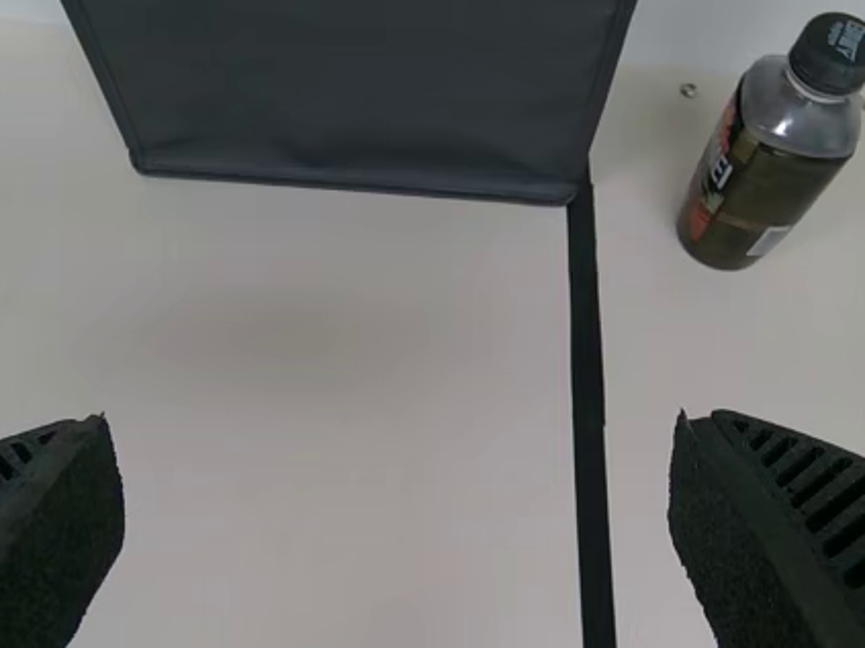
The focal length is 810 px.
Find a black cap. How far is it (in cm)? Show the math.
Location: (835, 54)
Edges: (813, 88), (860, 18)
Apparent span = sqrt((860 - 813)^2 + (88 - 18)^2) = 84 px
Physical span: about 4.0 cm
Depth = focal length * physical span / apparent span = 810 * 4.0 / 84 = 38.6 cm
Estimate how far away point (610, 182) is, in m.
0.554
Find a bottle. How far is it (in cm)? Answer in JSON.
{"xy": [790, 125], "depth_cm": 42.3}
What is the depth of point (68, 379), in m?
0.464
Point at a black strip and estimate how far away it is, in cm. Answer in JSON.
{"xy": [581, 221], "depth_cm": 53.9}
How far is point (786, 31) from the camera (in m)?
0.578
